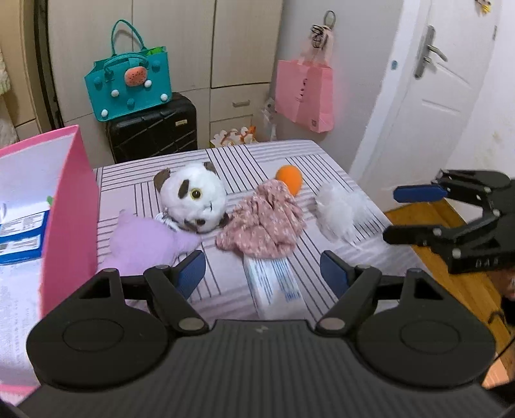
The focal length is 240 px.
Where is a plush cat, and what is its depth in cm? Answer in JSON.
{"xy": [193, 196], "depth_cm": 23.2}
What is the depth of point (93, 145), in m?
0.86
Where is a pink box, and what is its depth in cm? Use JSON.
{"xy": [60, 176], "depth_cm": 15.6}
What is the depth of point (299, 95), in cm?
90.8
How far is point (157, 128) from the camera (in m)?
0.79
